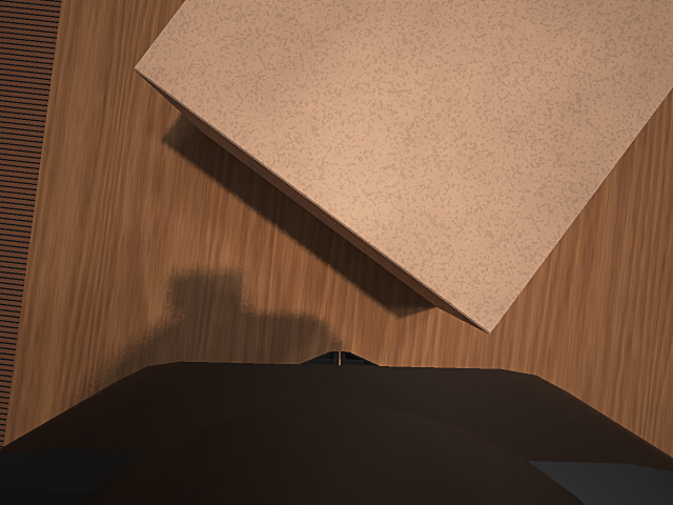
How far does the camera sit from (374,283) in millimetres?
199

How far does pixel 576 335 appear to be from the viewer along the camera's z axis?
7.73 inches

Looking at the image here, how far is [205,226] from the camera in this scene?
0.20 metres

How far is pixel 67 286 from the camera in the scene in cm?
20.1

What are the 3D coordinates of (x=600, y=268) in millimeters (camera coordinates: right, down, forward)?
(182, 11, 197)

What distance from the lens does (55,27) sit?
1106 millimetres

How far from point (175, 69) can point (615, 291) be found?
295mm

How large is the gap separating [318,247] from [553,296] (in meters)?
0.17

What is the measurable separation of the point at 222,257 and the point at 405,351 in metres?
0.14

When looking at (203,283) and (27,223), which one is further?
(27,223)

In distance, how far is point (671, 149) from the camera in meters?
0.20

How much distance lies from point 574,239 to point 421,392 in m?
0.22

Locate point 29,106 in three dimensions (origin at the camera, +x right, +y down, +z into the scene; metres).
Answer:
(-1.181, -0.561, 1.103)

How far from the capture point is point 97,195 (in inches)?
7.95

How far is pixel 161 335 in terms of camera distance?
0.20 metres

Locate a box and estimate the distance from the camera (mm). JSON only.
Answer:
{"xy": [426, 120], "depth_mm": 129}

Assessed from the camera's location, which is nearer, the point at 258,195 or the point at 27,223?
the point at 258,195
